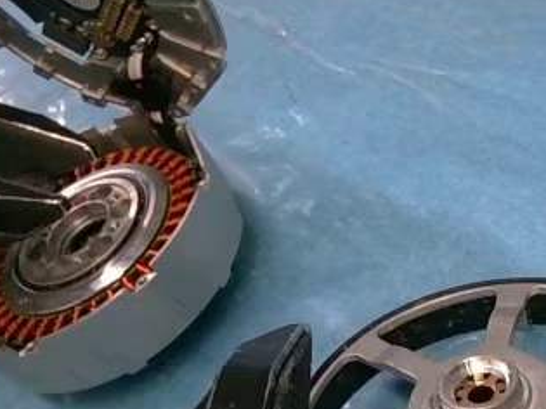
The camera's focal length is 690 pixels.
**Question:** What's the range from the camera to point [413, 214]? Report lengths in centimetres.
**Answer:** The range from the camera to point [413, 214] is 20.5 cm.

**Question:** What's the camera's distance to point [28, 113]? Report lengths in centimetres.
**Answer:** From where the picture was taken, point [28, 113] is about 23.6 cm away.

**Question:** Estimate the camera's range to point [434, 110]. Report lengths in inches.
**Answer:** Relative to the camera, point [434, 110] sits at a depth of 9.3 in.

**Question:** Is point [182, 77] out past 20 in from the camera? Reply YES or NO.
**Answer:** NO.

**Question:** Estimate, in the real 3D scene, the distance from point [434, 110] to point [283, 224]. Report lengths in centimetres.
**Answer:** Between point [434, 110] and point [283, 224], the distance is 6.6 cm.

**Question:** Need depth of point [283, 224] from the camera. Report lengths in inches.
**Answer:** The camera is separated from point [283, 224] by 8.9 in.

